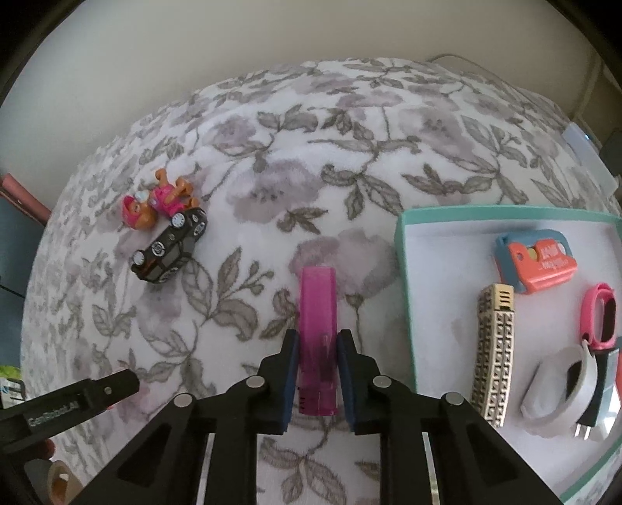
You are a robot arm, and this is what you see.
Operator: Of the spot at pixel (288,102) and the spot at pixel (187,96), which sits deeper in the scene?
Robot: the spot at pixel (187,96)
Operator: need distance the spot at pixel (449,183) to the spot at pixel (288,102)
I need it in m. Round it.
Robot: roughly 0.19 m
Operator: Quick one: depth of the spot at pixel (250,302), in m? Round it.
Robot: roughly 0.15 m
